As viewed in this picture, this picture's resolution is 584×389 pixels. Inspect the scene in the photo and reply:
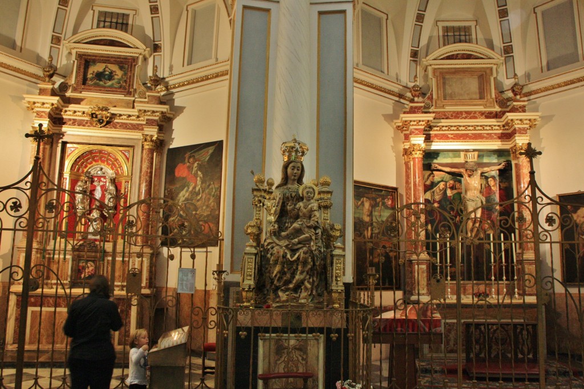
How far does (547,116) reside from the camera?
11.8m

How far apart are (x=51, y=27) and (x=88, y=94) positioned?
6.37 ft

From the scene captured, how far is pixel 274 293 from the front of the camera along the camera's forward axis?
5848mm

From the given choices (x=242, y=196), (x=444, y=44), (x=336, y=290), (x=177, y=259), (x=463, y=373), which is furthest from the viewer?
(x=444, y=44)

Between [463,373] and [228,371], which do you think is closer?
[228,371]

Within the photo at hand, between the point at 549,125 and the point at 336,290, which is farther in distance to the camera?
the point at 549,125

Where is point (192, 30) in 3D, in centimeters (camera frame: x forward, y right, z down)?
(1263, -241, -397)

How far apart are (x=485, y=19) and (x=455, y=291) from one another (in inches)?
269

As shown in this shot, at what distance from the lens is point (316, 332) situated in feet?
16.0

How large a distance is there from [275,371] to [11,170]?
27.7 ft

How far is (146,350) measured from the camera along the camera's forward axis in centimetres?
527

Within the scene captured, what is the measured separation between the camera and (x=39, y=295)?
9.55m

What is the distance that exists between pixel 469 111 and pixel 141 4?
328 inches

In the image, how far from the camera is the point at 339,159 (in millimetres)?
7328

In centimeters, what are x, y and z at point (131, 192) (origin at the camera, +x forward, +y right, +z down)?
(1176, -361, -4)

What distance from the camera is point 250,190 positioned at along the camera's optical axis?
7.10 m

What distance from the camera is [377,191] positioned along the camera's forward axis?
11672 millimetres

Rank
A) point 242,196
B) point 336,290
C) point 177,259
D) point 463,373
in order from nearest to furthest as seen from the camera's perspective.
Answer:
point 336,290 → point 242,196 → point 463,373 → point 177,259

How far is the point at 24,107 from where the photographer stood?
11.4 metres

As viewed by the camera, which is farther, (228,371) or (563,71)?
(563,71)

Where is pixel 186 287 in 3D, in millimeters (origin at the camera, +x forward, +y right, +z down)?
(6891, -1396, 1226)

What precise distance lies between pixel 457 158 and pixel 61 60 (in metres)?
9.56

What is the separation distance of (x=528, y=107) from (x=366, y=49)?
4.00m
